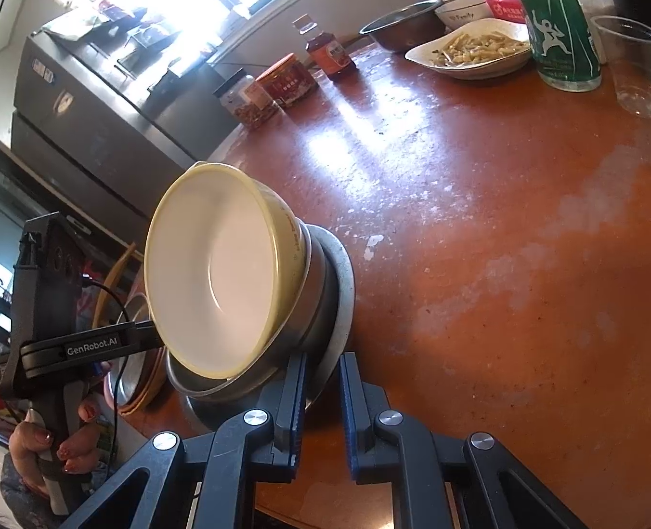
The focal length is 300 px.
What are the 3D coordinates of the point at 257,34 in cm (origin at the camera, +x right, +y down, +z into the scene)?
(-32.3, -111.4, 109.3)

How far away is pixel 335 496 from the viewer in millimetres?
121

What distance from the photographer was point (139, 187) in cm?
110.8

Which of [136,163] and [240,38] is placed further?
[240,38]

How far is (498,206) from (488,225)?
17mm

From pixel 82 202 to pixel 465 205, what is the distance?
1888 millimetres

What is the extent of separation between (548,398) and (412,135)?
0.798ft

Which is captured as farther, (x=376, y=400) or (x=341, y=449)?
(x=341, y=449)

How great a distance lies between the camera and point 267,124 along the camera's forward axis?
0.598 meters

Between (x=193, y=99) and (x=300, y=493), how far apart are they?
4.591ft

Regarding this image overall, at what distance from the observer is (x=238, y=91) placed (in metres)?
0.562

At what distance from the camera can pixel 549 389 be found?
95mm

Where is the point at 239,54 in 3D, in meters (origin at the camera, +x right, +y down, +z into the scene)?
(-0.427, -1.066, 1.179)

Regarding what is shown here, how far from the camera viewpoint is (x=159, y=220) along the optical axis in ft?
0.531

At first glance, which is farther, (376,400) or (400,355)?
(400,355)

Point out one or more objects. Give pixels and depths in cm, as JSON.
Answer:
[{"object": "steel bowl", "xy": [300, 333], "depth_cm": 12.5}, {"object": "yellow bowl", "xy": [214, 281], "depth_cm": 17.3}]

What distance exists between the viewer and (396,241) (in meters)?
0.198

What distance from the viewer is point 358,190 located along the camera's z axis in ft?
0.839
